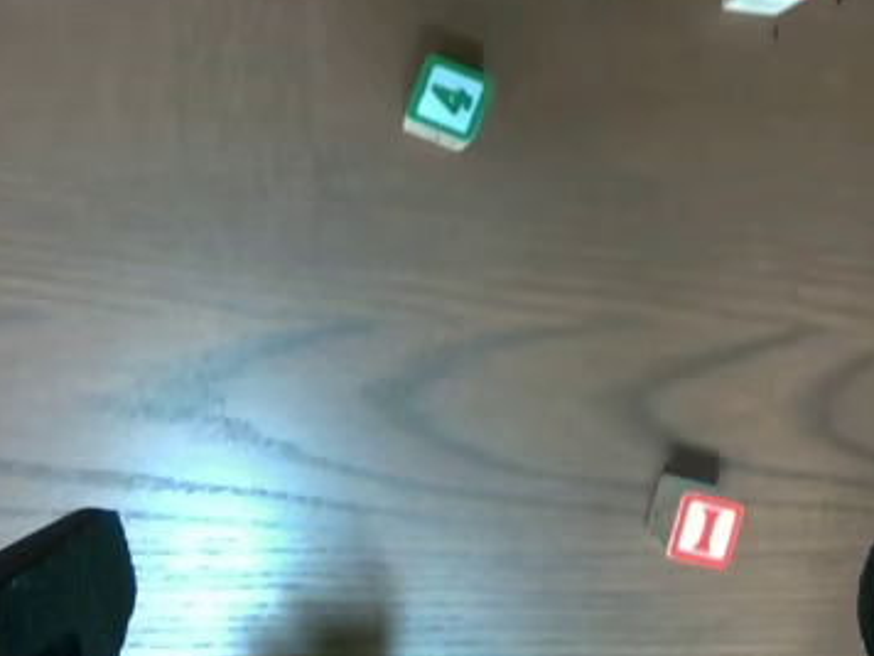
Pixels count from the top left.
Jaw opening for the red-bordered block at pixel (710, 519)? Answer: about 0.030m
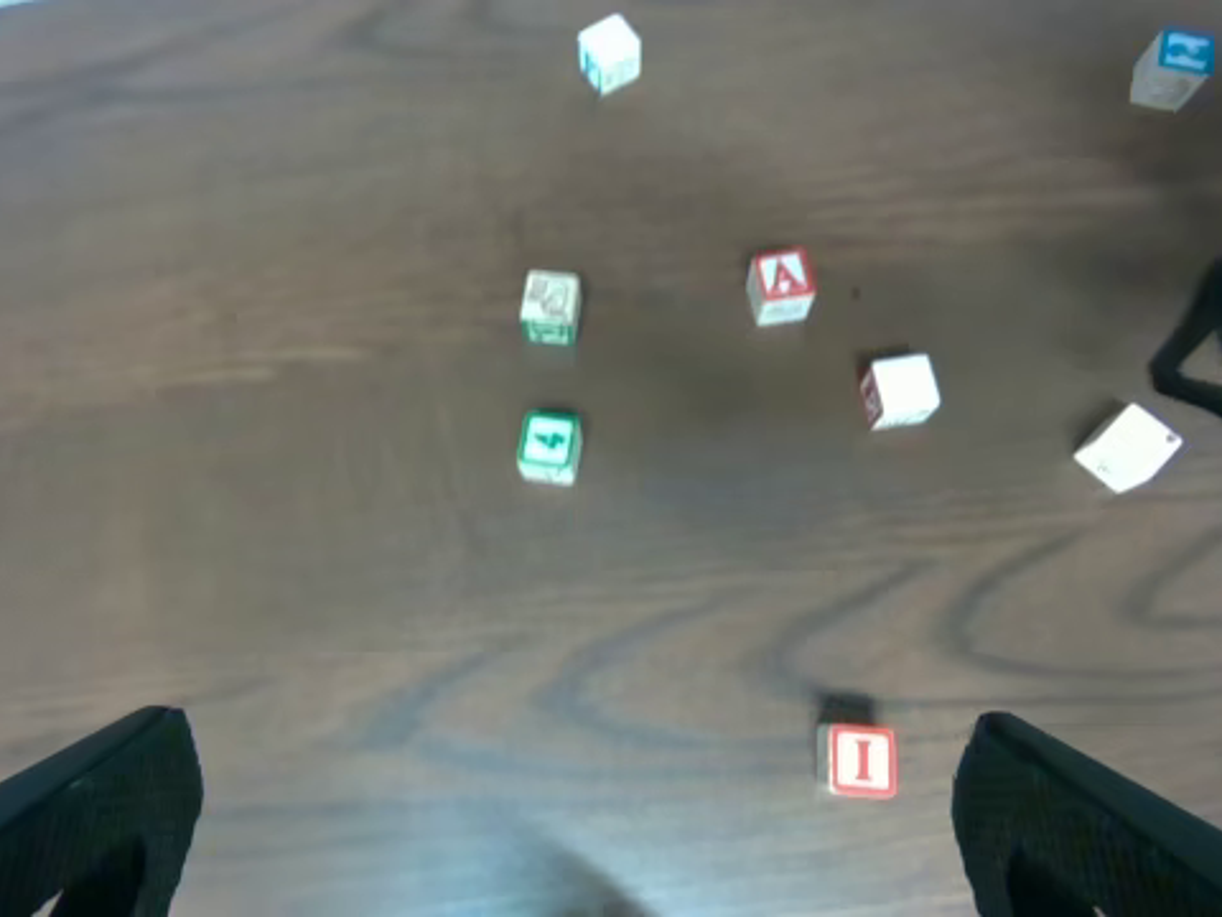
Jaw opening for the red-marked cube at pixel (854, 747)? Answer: about 0.035m
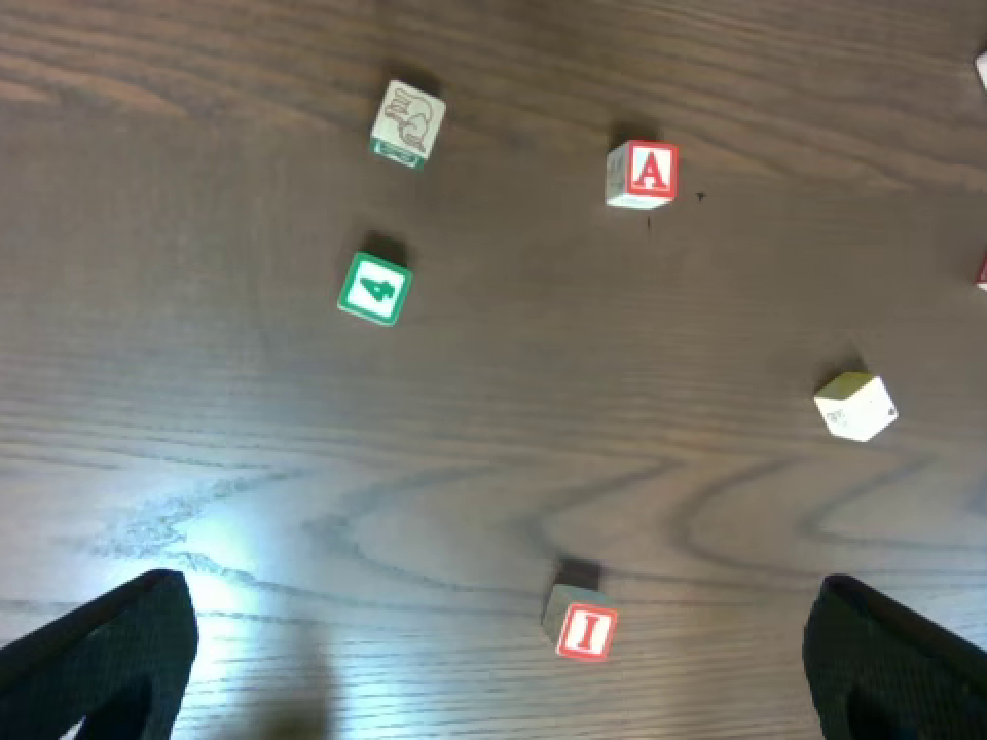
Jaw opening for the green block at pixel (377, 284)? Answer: about 0.029m
